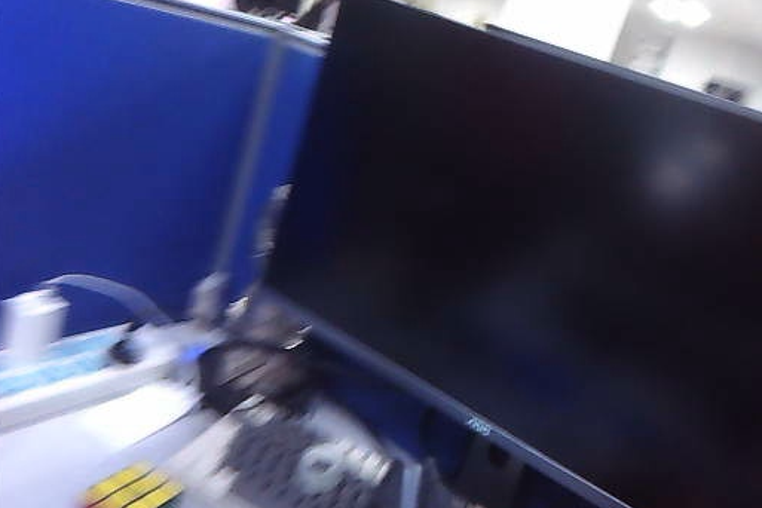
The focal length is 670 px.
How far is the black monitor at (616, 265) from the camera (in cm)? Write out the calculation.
Real span ≈ 34.7 cm
Edges: (554, 461), (674, 88)
Apparent span = √((674 - 554)² + (461 - 88)²) = 392 px
Depth = focal length · real span / apparent span = 670 · 34.7 / 392 = 59.3 cm
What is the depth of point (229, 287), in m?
1.014
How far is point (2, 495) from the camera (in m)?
0.614
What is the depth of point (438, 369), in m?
0.667
